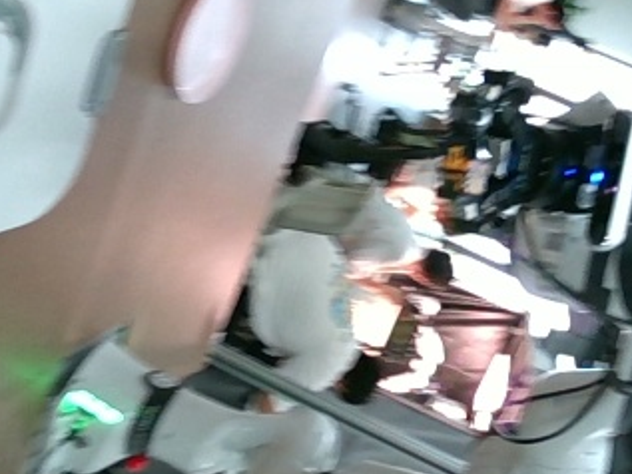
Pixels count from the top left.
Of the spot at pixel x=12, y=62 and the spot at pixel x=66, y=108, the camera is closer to the spot at pixel x=12, y=62.
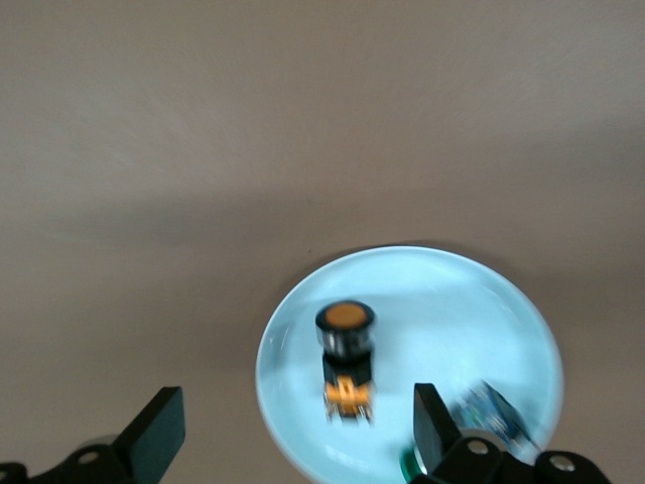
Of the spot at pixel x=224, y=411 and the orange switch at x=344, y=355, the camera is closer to the orange switch at x=344, y=355.
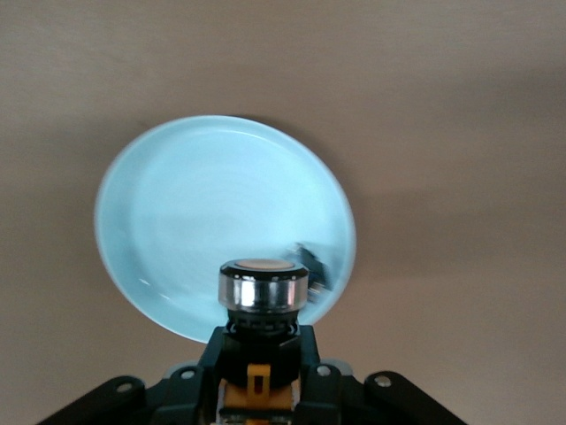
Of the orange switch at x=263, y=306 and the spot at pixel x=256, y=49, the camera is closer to the orange switch at x=263, y=306.
